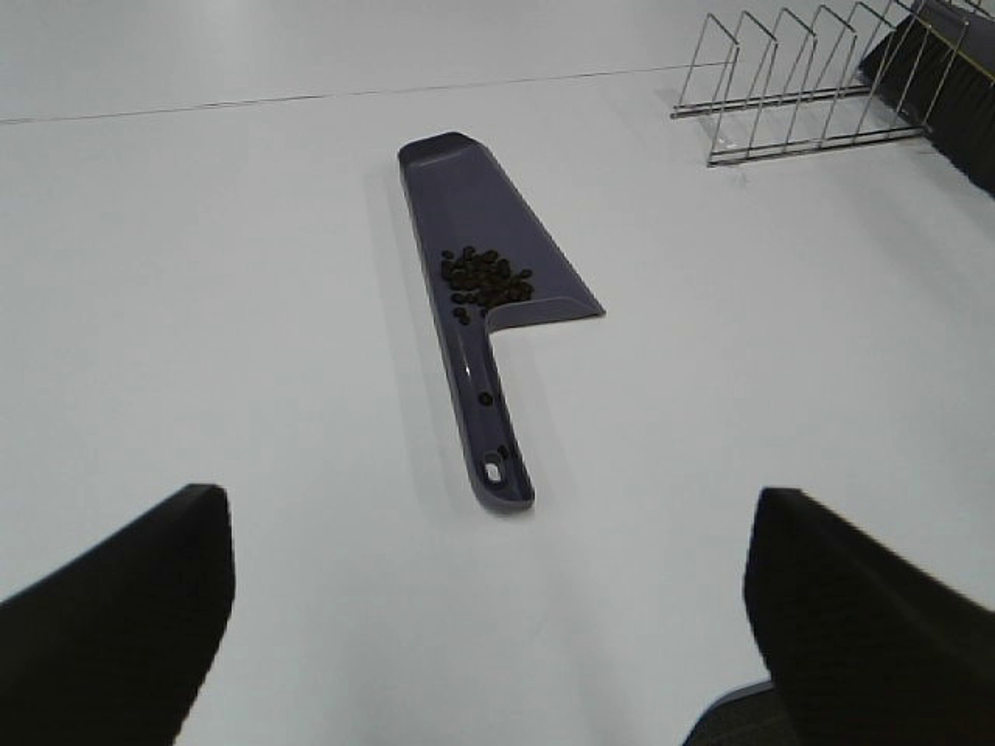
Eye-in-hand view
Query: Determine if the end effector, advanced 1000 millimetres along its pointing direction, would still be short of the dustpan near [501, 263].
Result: no
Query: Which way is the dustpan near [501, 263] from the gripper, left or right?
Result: right
